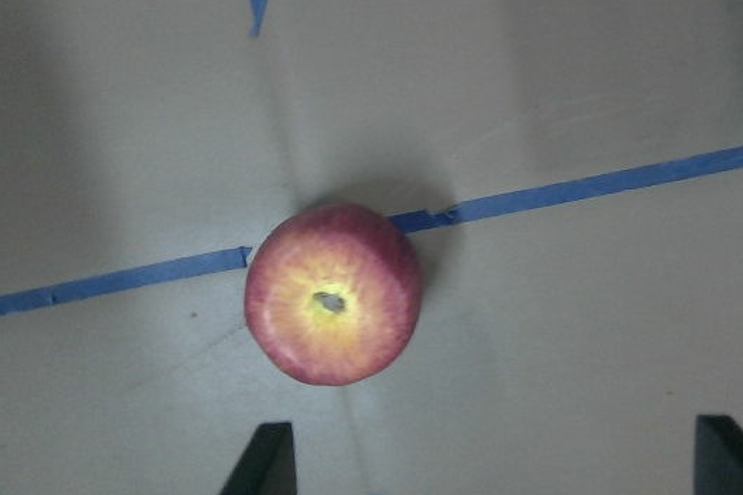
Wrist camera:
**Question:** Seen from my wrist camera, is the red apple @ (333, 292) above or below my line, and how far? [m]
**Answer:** Up 0.011 m.

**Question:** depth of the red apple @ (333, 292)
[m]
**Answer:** 0.252 m.

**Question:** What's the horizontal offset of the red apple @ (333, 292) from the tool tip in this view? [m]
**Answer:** Left 0.054 m.

